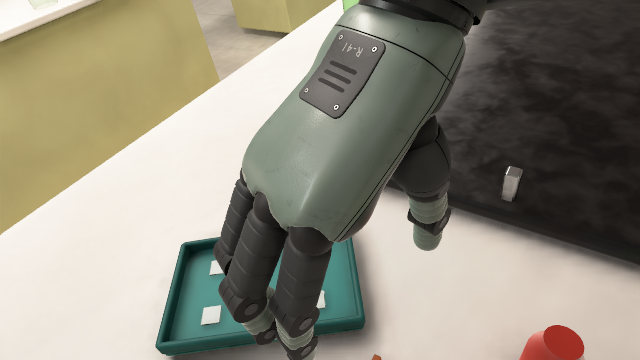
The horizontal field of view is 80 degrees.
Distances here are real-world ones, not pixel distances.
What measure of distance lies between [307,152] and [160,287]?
15.79 inches

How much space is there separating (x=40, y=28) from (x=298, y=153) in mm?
2033

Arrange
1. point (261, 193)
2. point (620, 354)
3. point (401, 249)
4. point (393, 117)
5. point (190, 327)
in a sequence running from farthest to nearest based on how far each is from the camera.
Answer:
point (401, 249) → point (190, 327) → point (620, 354) → point (261, 193) → point (393, 117)

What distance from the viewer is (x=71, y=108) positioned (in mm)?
1867

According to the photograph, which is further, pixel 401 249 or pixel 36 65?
pixel 36 65

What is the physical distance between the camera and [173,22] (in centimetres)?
218.8

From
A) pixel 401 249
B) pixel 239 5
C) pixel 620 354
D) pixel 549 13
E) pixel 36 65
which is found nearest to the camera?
pixel 620 354

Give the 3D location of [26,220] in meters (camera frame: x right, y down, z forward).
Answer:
(-0.484, 0.067, 0.631)

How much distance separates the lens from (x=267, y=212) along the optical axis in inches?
7.20

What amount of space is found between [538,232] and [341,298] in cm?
24.5

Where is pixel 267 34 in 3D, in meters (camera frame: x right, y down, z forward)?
(-0.467, -1.294, 3.401)

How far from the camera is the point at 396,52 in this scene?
166mm

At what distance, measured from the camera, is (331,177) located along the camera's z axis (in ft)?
0.541

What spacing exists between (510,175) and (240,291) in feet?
1.206

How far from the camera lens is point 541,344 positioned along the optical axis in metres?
0.286

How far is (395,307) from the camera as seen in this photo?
42.1cm

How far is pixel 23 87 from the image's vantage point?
168.1cm

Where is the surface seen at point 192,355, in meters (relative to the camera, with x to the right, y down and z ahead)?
(-0.139, 0.191, 0.416)

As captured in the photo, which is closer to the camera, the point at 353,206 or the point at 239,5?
the point at 353,206

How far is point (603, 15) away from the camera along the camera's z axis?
2.605 ft

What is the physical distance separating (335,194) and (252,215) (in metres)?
0.050

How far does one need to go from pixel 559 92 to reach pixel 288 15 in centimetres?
279.8

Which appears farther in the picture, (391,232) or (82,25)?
(82,25)
